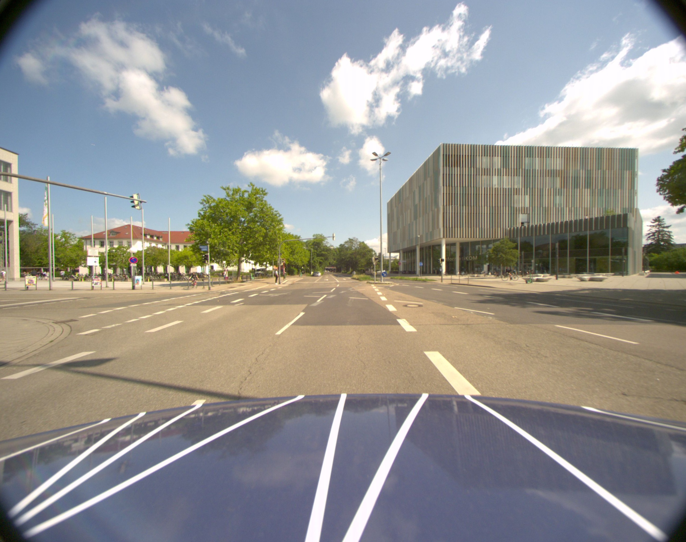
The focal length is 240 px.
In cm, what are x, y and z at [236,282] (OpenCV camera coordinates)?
(-1348, 114, 3016)

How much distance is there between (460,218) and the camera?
5101 cm

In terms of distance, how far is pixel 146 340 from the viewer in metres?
6.29

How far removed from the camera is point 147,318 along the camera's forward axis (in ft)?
29.9

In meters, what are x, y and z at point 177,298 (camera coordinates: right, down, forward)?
(-10.77, 1.57, 15.60)

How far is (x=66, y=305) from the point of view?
13.0 metres

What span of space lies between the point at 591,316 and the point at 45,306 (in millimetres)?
24188

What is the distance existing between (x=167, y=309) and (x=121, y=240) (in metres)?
85.4

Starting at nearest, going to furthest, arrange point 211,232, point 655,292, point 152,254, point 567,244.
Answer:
point 655,292
point 211,232
point 152,254
point 567,244

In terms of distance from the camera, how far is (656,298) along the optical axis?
41.9 feet

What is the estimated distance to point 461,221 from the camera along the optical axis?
50.9 metres

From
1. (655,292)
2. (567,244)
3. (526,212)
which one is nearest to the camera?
(655,292)

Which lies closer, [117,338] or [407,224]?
[117,338]

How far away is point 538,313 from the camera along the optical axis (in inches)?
336

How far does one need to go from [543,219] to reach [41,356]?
6983cm

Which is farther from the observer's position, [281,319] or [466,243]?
[466,243]

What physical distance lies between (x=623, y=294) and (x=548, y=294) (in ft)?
11.8

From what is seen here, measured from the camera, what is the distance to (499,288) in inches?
834

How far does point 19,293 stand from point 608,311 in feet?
125

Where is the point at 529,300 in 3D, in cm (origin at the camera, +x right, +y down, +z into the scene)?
(959, 137, 1244)

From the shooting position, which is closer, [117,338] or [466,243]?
[117,338]

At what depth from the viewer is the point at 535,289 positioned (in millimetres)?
18829

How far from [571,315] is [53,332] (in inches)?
658
